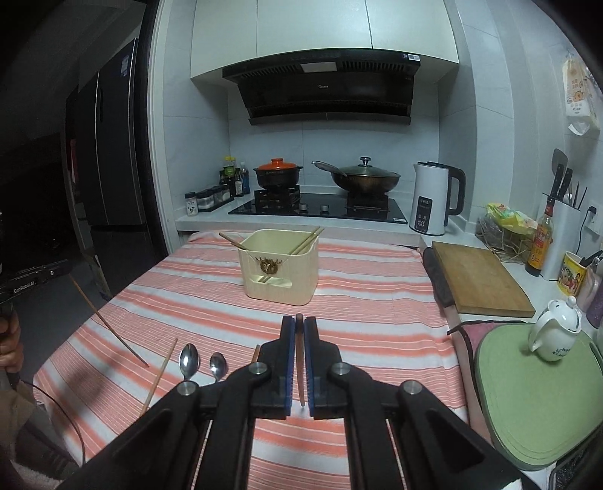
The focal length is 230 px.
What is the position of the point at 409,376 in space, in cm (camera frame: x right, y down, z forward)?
(18.3, 19.0, 31.4)

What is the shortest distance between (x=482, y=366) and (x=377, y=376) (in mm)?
173

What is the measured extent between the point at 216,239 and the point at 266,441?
0.754 m

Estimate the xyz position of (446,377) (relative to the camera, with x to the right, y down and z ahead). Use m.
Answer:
(0.246, 0.193, 0.290)

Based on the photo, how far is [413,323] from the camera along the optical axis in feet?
1.369

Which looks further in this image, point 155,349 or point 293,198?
point 293,198

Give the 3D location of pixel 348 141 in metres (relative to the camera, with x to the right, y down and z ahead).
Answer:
(0.280, -0.666, 1.153)

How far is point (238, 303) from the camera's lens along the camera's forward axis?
52.0 cm

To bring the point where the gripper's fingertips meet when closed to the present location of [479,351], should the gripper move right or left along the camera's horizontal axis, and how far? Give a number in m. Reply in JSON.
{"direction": "right", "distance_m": 0.277}

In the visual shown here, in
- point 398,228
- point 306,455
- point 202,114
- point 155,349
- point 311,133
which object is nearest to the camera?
point 306,455

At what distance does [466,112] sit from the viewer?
60.3 centimetres

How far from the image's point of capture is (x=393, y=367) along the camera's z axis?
33.7 cm

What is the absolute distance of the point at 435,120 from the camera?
0.943 m

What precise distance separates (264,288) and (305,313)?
10.7 cm

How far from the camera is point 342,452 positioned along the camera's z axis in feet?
0.721

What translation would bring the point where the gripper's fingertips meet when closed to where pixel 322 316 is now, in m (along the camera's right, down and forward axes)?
(0.051, 0.079, 0.343)

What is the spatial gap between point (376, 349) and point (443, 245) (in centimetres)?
39.9

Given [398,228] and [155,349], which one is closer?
[155,349]

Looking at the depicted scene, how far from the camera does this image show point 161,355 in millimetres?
368

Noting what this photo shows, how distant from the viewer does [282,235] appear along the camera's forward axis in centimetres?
57.9

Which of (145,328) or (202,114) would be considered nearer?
(145,328)

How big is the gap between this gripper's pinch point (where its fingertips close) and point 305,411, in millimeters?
238

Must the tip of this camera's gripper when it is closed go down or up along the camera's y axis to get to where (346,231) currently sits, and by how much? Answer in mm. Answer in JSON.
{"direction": "up", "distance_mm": 138}

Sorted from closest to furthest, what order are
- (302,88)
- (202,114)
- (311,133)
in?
(302,88) → (202,114) → (311,133)

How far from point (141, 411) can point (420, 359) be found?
48.5 centimetres

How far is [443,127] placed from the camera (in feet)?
2.912

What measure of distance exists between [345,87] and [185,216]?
1.000m
